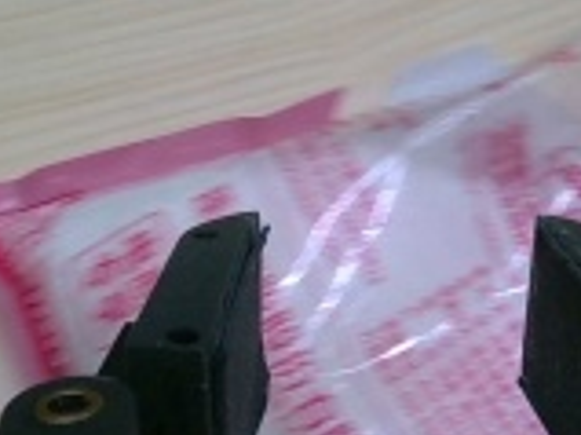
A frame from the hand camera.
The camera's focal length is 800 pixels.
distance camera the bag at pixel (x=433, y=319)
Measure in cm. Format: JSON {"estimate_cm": 16.6}
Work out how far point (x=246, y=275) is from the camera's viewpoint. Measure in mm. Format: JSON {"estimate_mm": 98}
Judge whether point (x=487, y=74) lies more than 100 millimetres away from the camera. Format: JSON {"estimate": true}
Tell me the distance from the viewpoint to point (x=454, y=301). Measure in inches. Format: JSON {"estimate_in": 6.6}
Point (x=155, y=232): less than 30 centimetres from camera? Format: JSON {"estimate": true}
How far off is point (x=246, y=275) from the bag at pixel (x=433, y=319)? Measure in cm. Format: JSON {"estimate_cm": 7.9}
